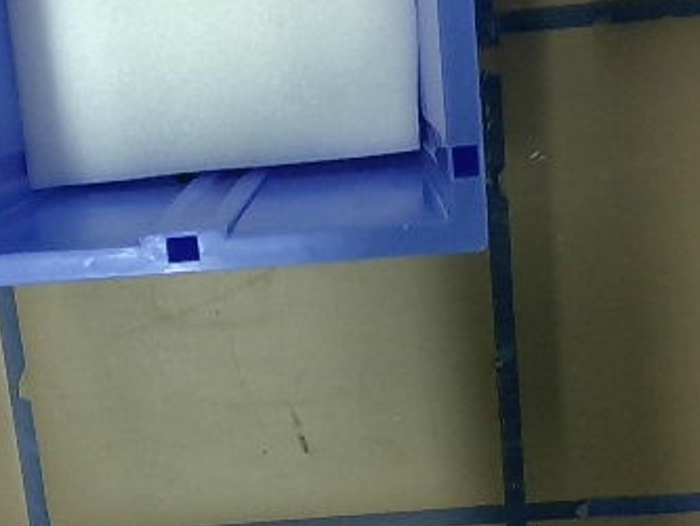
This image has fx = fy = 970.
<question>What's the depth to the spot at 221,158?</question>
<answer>Approximately 40.9 centimeters.</answer>
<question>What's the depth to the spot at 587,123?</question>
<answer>Approximately 43.7 centimeters.</answer>
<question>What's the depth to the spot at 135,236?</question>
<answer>Approximately 32.7 centimeters.</answer>
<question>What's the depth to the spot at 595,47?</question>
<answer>Approximately 42.9 centimeters.</answer>
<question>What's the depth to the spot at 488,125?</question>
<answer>Approximately 43.8 centimeters.</answer>
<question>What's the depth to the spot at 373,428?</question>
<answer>Approximately 47.4 centimeters.</answer>
